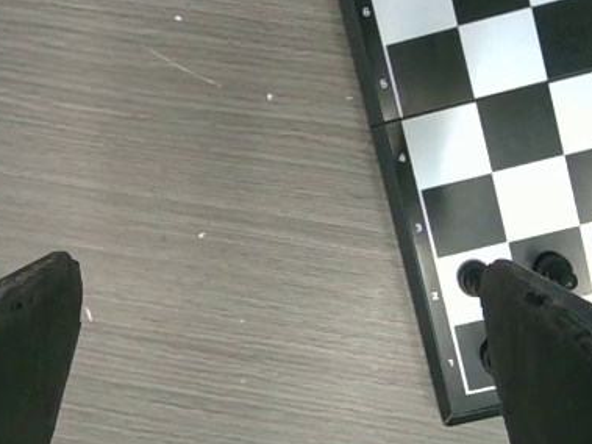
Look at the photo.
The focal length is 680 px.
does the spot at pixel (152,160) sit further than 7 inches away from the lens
Yes.
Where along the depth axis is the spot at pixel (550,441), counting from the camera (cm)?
11.2 centimeters.
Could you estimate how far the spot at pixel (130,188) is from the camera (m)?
0.321 meters.
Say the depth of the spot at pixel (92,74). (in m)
0.314 meters.
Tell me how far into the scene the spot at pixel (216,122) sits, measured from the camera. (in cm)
31.4 centimeters.
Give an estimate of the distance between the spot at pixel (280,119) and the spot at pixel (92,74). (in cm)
9.1 centimeters.
